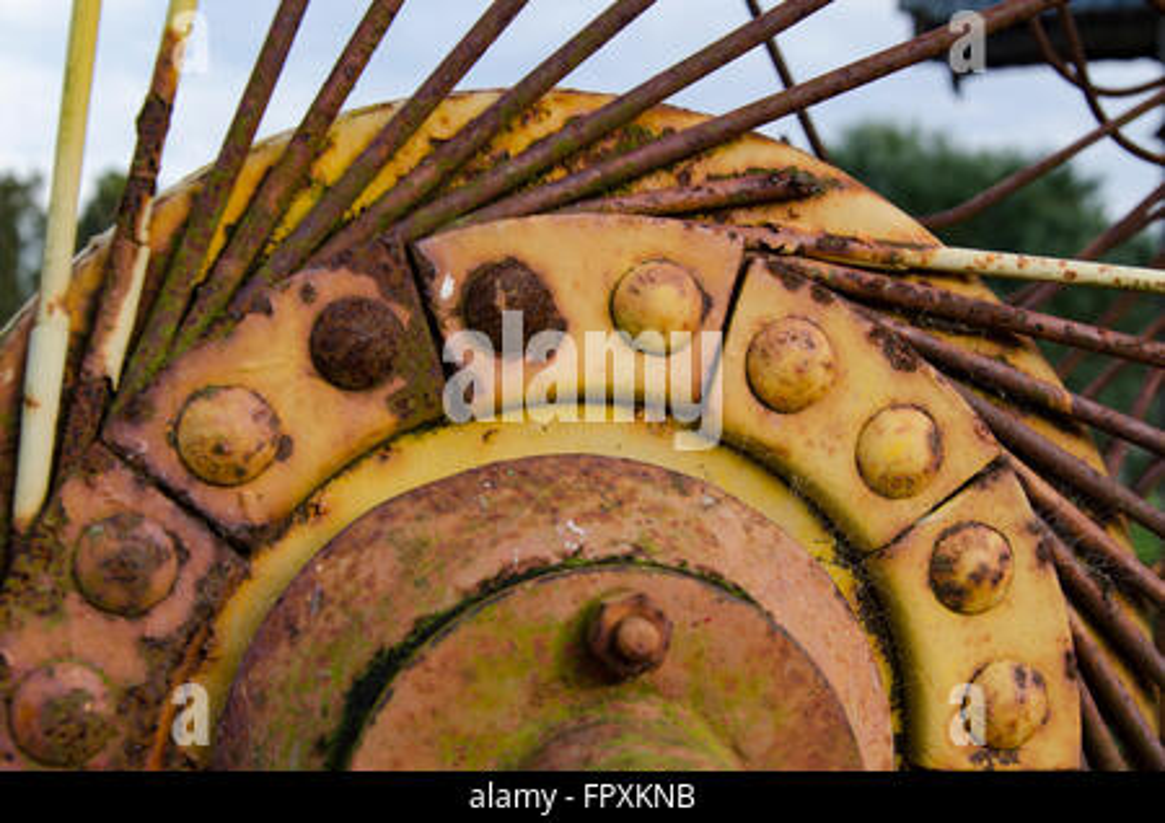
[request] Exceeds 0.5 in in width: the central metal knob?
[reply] yes
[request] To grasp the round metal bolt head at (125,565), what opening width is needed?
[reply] 1.2 in
